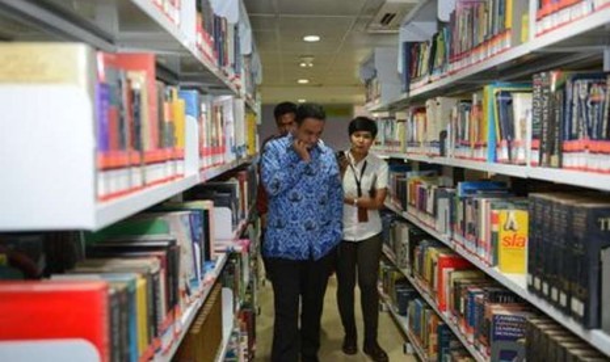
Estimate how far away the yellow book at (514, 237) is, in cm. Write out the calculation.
Edges: (513, 208), (511, 273)
Real size ≈ 25.9 cm
Apparent size = √((513 - 511)² + (273 - 208)²) = 65 px
Focal length ≈ 580 px
Depth = focal length · real size / apparent size = 580 · 25.9 / 65 = 231.1 cm
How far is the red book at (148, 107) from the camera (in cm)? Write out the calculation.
Edges: (135, 52), (148, 150)
Real size ≈ 20.1 cm
Apparent size = √((148 - 135)² + (150 - 52)²) = 99 px
Depth = focal length · real size / apparent size = 580 · 20.1 / 99 = 117.8 cm
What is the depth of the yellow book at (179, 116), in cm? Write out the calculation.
Edges: (178, 88), (178, 150)
Real size ≈ 17.4 cm
Apparent size = 150 - 88 = 62 px
Depth = focal length · real size / apparent size = 580 · 17.4 / 62 = 162.8 cm
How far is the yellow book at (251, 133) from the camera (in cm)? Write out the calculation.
Edges: (250, 110), (252, 156)
Real size ≈ 37.9 cm
Apparent size = √((252 - 250)² + (156 - 110)²) = 46 px
Depth = focal length · real size / apparent size = 580 · 37.9 / 46 = 477.9 cm
